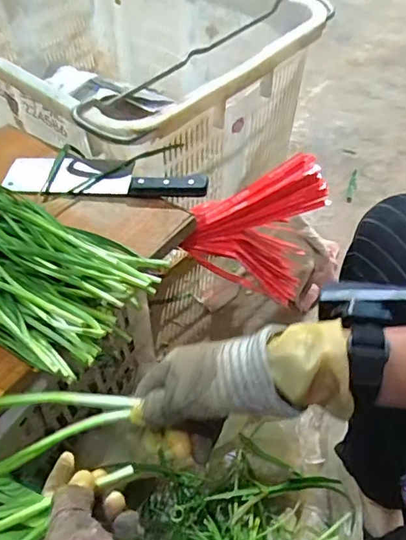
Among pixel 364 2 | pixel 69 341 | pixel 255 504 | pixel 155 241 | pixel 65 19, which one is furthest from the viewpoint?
pixel 364 2

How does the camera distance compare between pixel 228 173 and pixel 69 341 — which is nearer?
pixel 69 341

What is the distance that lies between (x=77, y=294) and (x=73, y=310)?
1.32 inches

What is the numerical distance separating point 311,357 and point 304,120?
39.86 inches

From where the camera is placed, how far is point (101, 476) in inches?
14.05

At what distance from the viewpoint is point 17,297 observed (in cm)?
47.9

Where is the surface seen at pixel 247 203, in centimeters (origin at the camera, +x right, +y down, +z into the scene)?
(5.6, -8.3, 65.0)

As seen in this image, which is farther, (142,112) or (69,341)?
(142,112)

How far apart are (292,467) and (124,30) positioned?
1.084 m

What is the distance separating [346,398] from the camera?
34.2 cm

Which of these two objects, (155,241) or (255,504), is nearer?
(155,241)

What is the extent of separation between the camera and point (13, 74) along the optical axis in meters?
0.765

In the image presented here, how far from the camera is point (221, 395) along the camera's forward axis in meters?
0.347

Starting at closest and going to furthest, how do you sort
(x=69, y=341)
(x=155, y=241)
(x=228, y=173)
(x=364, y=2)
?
(x=69, y=341) → (x=155, y=241) → (x=228, y=173) → (x=364, y=2)

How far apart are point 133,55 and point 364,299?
111.5 cm

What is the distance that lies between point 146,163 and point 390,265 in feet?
1.373

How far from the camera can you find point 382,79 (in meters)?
1.354

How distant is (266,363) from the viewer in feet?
1.111

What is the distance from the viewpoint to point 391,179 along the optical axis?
1.107 m

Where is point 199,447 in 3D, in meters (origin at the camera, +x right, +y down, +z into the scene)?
(-0.003, 0.140, 0.384)

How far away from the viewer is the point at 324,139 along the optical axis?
3.897 feet

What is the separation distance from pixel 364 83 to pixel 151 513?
1.160m

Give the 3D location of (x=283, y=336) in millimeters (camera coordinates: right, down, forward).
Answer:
(56, 47, 352)
